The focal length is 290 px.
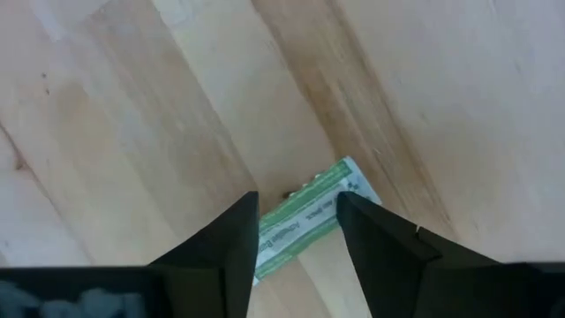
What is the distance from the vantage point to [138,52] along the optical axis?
0.271ft

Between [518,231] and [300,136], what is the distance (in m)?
0.074

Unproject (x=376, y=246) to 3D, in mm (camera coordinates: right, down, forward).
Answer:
(27, 24, 80)

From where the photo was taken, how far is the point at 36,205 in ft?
0.331

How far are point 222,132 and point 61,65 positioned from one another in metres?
0.052

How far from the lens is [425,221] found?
0.090 metres

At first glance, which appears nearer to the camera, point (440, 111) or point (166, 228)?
point (440, 111)

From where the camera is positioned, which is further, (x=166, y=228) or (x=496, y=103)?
(x=166, y=228)

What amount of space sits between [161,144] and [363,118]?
0.205ft

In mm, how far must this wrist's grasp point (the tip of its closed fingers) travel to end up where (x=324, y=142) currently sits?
33

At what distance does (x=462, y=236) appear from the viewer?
0.091m

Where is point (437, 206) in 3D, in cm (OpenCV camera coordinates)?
(4.8, 1.4, 8.8)

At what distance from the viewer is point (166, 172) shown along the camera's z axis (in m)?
0.093

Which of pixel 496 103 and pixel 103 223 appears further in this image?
pixel 103 223

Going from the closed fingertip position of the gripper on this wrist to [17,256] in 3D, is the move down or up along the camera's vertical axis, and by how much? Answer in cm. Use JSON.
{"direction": "down", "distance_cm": 1.9}

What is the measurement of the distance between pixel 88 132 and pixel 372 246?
94 millimetres

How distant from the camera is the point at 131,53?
83 millimetres

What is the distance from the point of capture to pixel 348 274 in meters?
0.100

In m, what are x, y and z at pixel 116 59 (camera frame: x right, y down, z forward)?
(-0.049, -0.029, 0.084)

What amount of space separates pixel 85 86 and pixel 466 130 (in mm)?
113

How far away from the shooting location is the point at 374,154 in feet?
0.279

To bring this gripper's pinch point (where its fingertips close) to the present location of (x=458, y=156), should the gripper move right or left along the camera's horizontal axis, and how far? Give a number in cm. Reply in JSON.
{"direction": "right", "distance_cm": 4.1}

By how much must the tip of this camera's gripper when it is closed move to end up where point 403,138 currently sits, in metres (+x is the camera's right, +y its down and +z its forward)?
(0.025, -0.025, -0.027)

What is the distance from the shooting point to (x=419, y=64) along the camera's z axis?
0.252 feet
